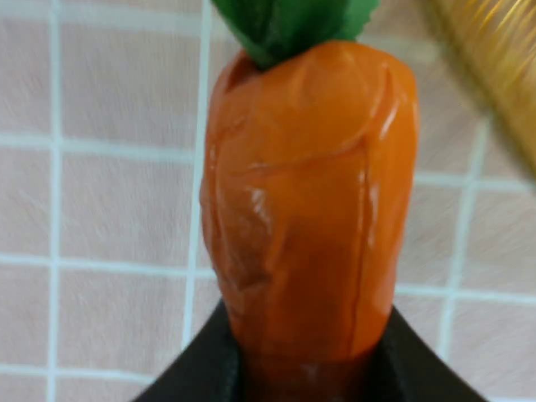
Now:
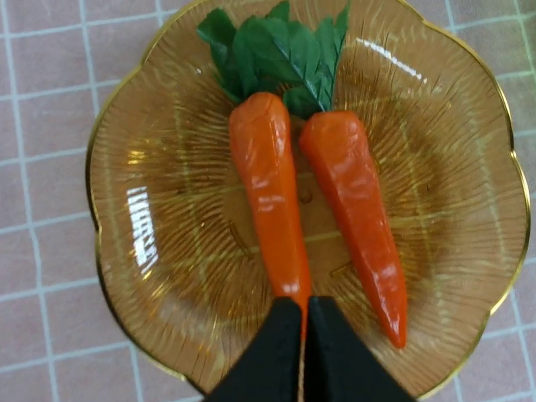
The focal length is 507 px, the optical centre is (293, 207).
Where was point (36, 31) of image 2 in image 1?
out of view
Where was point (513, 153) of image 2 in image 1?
out of view
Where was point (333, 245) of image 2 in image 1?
out of view
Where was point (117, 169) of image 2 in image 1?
out of view
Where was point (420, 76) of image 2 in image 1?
out of view
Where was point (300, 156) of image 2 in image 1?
out of view
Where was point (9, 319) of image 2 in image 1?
out of view
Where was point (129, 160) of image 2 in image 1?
out of view
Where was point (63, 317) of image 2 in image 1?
out of view
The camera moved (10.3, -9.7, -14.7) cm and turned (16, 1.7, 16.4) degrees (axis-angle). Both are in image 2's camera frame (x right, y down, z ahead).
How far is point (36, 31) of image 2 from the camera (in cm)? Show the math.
Same point in image 1: out of view, so can't triangulate
Depth: about 32.1 cm
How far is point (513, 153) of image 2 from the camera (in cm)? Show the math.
Same point in image 1: out of view, so can't triangulate
Depth: about 29.6 cm
